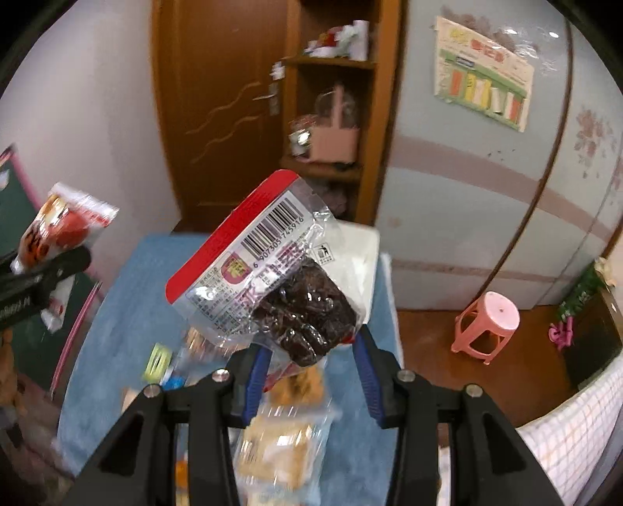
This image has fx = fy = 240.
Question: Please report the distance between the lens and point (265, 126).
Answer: About 115.5 centimetres.

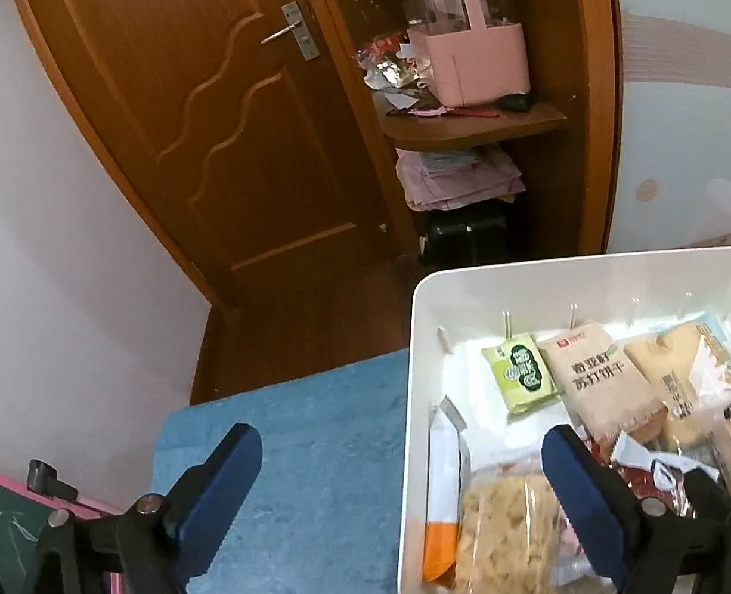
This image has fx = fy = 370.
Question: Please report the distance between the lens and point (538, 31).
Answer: About 42.8 centimetres.

